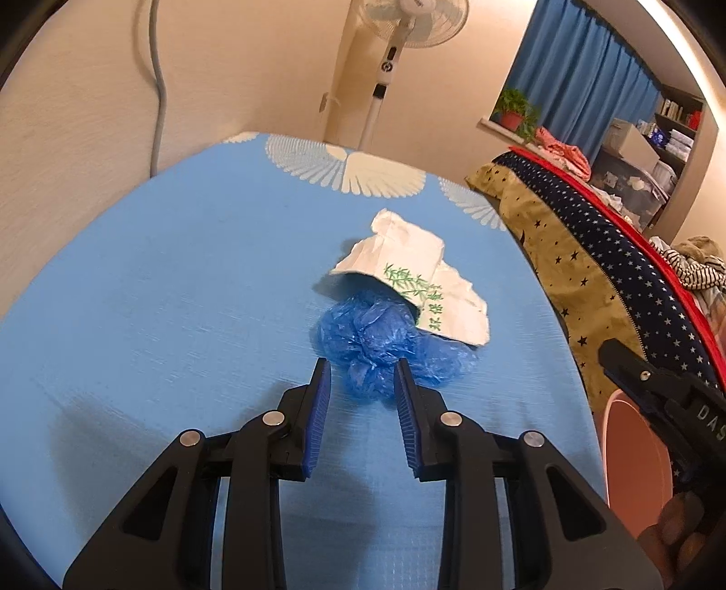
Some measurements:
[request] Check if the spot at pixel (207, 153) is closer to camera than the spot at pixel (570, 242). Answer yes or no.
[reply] yes
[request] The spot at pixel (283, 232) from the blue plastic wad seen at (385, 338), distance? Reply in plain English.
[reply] The actual distance between the spot at pixel (283, 232) and the blue plastic wad seen at (385, 338) is close to 13.7 cm.
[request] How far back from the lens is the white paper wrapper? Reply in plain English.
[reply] In camera coordinates, the white paper wrapper has a depth of 18.3 cm.
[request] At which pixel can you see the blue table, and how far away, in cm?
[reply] (181, 295), 15.3 cm
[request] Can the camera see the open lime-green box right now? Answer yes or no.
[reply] no
